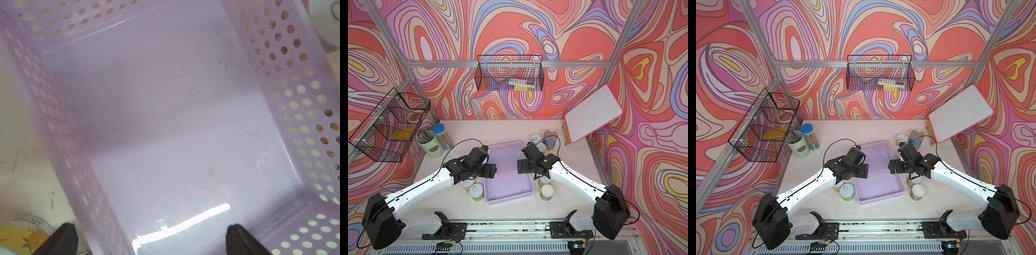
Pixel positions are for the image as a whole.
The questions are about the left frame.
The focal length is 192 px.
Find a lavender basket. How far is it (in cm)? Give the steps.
Location: (69, 5)
Endpoints: (63, 189), (329, 65)
Size in pixels = sqrt((329 - 63)**2 + (189 - 65)**2) = 293 px
Physical size ~ 25.4 cm
Depth = focal length * physical size / size in pixels = 192 * 25.4 / 293 = 16.6 cm
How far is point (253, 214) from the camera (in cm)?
24.2
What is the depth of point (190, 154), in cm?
23.4
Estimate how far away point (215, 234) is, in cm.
23.2
